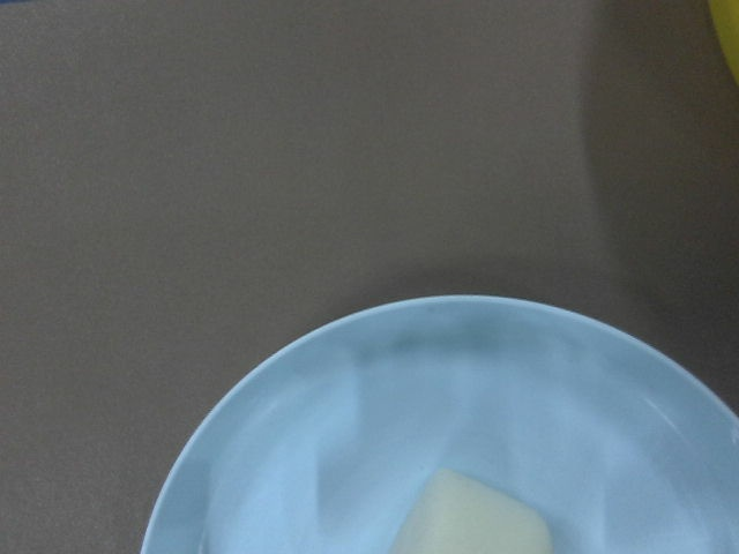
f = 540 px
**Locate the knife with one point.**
I'd need a view that shows the knife, and this one doesn't.

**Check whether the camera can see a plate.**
yes

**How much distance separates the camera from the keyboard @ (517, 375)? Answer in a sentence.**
No keyboard in view, so I can't say.

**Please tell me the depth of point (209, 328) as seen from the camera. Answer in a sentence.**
From where the picture was taken, point (209, 328) is about 17.5 cm away.

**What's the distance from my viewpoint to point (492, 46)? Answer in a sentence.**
Point (492, 46) appears at a camera distance of 16.8 cm.

